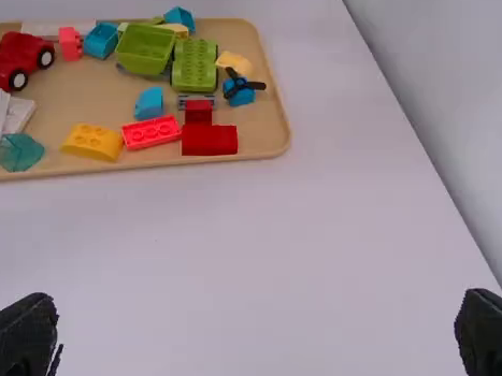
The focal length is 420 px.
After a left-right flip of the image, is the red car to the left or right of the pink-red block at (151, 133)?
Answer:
right
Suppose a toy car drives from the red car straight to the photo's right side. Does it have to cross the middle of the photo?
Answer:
yes
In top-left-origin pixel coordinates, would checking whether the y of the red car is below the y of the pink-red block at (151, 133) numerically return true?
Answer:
yes
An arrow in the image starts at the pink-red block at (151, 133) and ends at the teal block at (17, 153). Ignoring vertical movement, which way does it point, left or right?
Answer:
left
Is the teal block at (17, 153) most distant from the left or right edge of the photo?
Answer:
right
